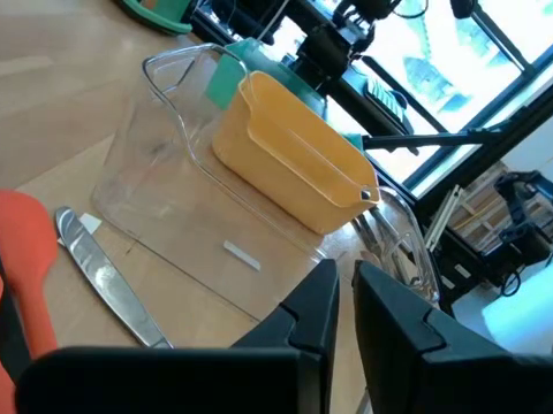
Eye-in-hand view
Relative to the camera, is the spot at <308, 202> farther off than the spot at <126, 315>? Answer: Yes
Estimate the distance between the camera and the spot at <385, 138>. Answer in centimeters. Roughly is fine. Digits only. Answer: 71
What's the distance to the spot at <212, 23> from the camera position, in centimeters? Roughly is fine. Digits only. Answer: 70
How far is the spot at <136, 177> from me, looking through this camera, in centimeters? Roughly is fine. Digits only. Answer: 32
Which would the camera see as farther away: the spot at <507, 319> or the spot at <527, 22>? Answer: spot at <507, 319>
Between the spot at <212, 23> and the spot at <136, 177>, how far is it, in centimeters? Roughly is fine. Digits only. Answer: 50
